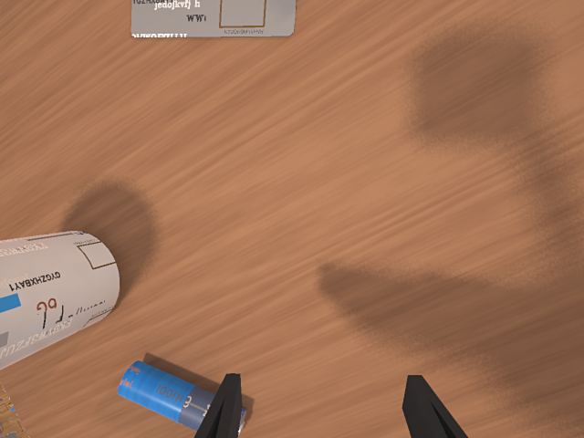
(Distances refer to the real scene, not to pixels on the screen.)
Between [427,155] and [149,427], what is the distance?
0.21 meters

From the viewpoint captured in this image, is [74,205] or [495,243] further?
[74,205]

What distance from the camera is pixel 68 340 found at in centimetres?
20.2

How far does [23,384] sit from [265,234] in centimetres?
18.2

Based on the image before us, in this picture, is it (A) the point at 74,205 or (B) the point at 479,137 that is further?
(A) the point at 74,205

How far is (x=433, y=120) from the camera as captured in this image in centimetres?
15.4

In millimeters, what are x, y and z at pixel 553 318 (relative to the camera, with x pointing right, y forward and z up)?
(115, 151, -44)

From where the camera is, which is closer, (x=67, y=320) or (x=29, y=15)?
(x=67, y=320)

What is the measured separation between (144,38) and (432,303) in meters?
0.19

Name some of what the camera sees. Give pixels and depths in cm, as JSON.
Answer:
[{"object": "battery", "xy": [168, 395], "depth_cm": 17.3}]

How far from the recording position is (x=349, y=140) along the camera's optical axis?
6.37 inches

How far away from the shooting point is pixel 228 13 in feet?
0.55

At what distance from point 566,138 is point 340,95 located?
97 millimetres

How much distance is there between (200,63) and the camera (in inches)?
6.81

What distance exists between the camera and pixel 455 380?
0.16 meters

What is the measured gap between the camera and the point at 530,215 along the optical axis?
0.490ft

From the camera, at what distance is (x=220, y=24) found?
0.553 feet

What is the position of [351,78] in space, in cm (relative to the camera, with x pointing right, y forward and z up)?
(2.8, 15.9, 6.5)
